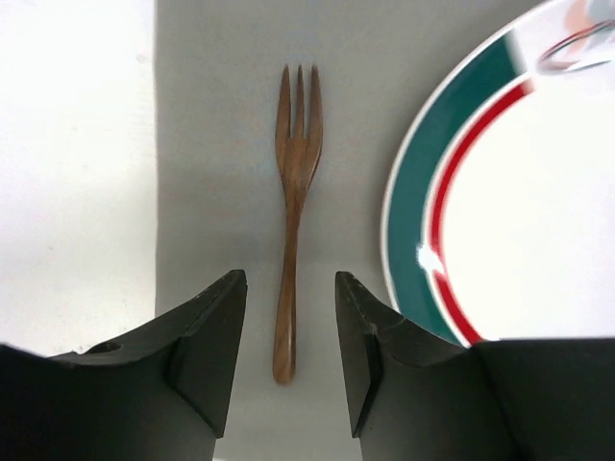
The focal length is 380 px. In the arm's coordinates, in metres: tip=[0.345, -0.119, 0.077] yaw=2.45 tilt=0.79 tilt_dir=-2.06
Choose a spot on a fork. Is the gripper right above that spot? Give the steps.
Fork: at (293, 221)
Spot straight below the gripper: (319, 254)
Gap right in the image ≈ -0.012 m
Gap up in the image ≈ 0.018 m
Image right, in the arm's axes = (cos(yaw), sin(yaw)) = (cos(2.45), sin(2.45)) = (-0.770, 0.638)
Image up, in the arm's axes = (-sin(yaw), cos(yaw)) = (-0.638, -0.770)
Move = gap right × image right + gap up × image up = -0.012 × (-0.770, 0.638) + 0.018 × (-0.638, -0.770) = (-0.002, -0.022) m
Goal = tip + move = (0.345, -0.119) + (-0.002, -0.022) = (0.343, -0.141) m
Length of the move = √((-0.002)² + (-0.022)²) = 0.022 m
Lined up (within 0.02 m)? 0.022 ≥ 0.02, so no
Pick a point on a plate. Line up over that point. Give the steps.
Plate: at (500, 192)
Spot straight below the gripper: (319, 254)
Gap right in the image ≈ 0.088 m
Gap up in the image ≈ 0.032 m
Image right, in the arm's axes = (cos(yaw), sin(yaw)) = (cos(2.45), sin(2.45)) = (-0.770, 0.638)
Image up, in the arm's axes = (-sin(yaw), cos(yaw)) = (-0.638, -0.770)
Move = gap right × image right + gap up × image up = 0.088 × (-0.770, 0.638) + 0.032 × (-0.638, -0.770) = (-0.088, 0.032) m
Goal = tip + move = (0.345, -0.119) + (-0.088, 0.032) = (0.257, -0.087) m
Length of the move = √((-0.088)² + 0.032²) = 0.094 m
Lined up before the move (within 0.02 m)? 0.094 ≥ 0.02, so no
